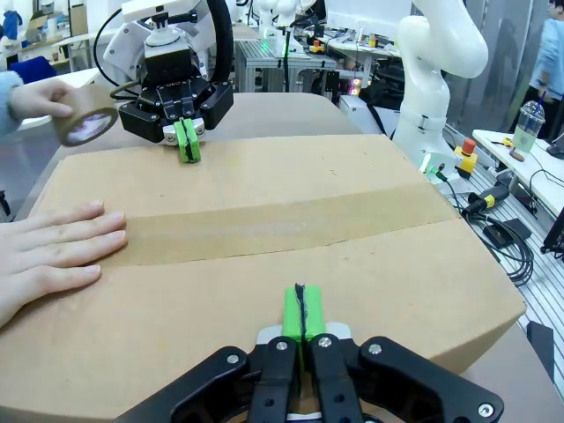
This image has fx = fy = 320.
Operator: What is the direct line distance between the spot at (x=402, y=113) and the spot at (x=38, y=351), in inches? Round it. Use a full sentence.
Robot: The Euclidean distance from the spot at (x=402, y=113) to the spot at (x=38, y=351) measures 30 in.
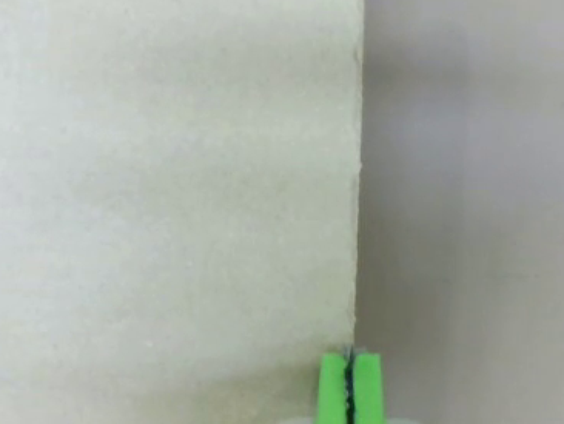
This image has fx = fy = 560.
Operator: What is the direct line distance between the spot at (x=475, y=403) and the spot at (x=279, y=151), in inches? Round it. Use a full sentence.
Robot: The Euclidean distance from the spot at (x=475, y=403) to the spot at (x=279, y=151) measures 6 in.
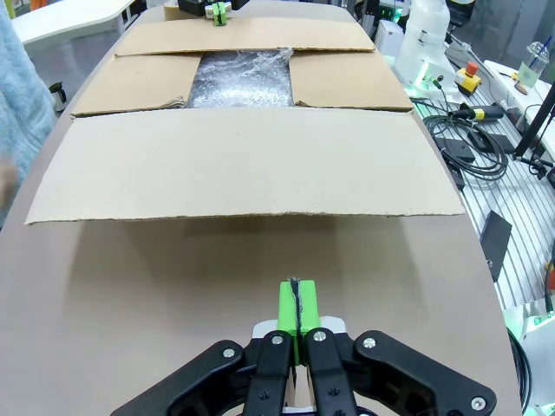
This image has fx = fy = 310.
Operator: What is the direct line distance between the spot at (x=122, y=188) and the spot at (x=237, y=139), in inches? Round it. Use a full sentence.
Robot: The Euclidean distance from the spot at (x=122, y=188) to the spot at (x=237, y=139) measures 4 in.
